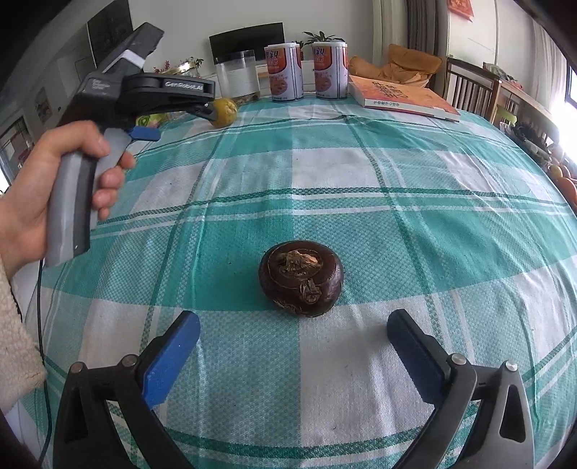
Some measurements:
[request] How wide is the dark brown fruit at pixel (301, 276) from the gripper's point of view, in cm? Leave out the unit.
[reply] 4.5
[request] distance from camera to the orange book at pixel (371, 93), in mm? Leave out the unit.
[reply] 298
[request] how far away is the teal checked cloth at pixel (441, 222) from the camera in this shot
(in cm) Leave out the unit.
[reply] 14.6
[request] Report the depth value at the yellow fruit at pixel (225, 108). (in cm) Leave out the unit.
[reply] 26.9
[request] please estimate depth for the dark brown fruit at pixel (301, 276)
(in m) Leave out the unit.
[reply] 0.108
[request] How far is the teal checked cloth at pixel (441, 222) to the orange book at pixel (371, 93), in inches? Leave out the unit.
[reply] 11.5
